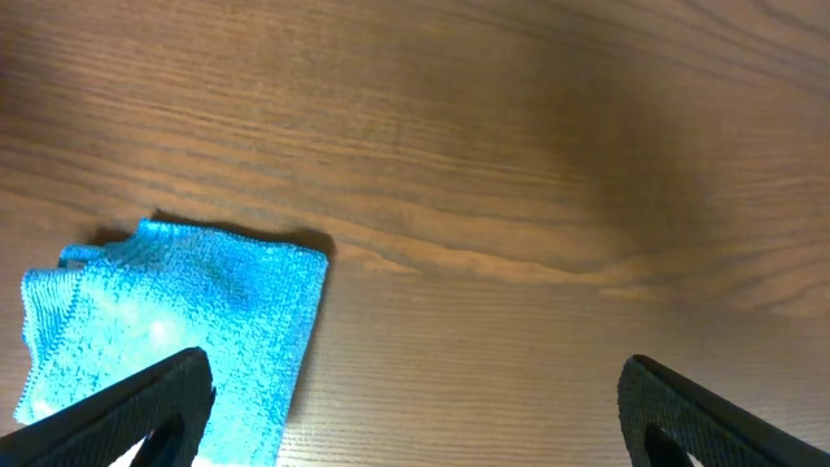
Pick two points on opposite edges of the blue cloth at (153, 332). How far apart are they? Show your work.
True span ≈ 15.3 cm
Edges: (25, 306), (299, 363)
Span in the image = √((299 − 25)² + (363 − 306)²) = 280 px
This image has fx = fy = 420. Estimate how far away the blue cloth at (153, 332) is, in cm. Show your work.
Depth = focal length × true span ÷ span in the image = 420 × 15.3 ÷ 280 = 22.9 cm
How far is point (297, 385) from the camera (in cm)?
28.5
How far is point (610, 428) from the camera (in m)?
0.318
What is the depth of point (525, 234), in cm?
31.7
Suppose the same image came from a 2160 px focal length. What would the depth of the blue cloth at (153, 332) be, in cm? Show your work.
Depth = focal length × true span ÷ span in the image = 2160 × 15.3 ÷ 280 = 118.0 cm
